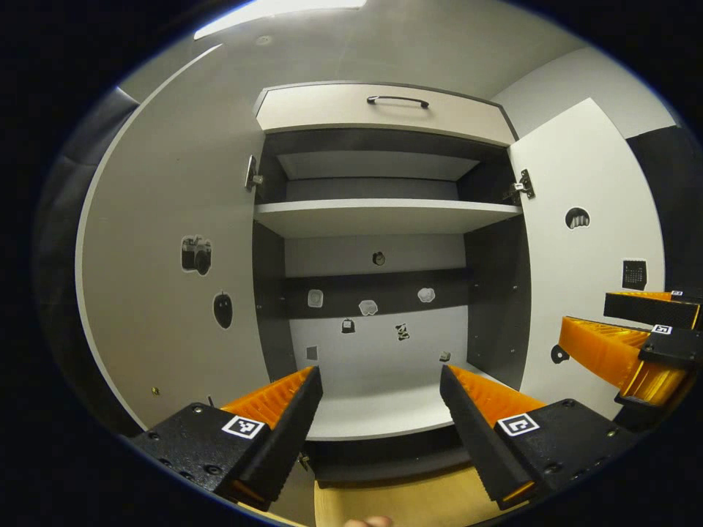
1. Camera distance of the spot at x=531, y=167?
approximately 11.8in
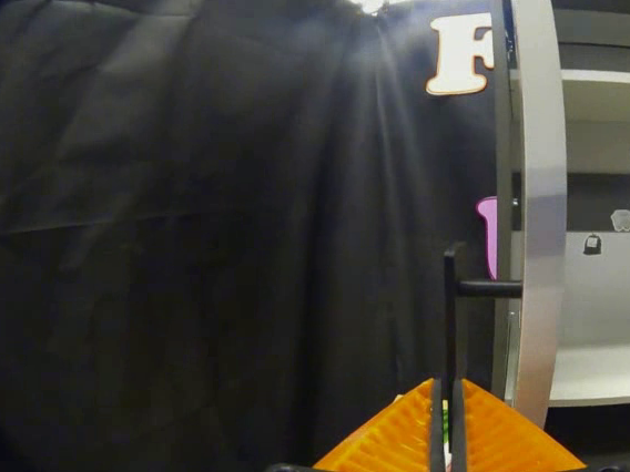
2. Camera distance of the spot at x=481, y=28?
approximately 33.3in
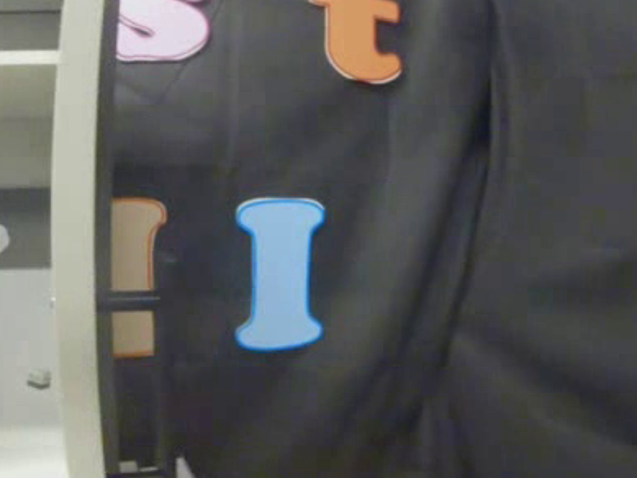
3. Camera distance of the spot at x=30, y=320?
approximately 24.6in
